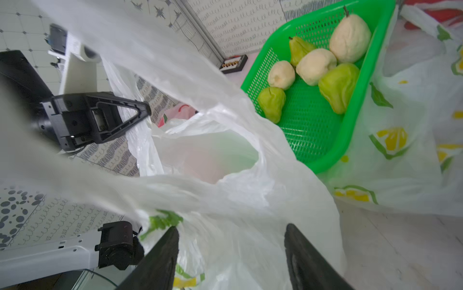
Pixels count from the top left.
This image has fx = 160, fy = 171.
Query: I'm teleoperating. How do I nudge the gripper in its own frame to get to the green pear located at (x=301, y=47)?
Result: Right: 17.6 cm, then up: 10.3 cm, then forward: 39.7 cm.
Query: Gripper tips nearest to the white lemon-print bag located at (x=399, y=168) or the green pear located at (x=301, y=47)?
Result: The white lemon-print bag.
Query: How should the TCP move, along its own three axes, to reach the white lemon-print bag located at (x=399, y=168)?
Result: Right: 22.5 cm, then down: 3.8 cm, then forward: 11.7 cm.
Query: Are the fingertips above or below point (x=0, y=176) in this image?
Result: Below.
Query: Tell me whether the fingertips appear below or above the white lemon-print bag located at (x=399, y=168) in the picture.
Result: Below.
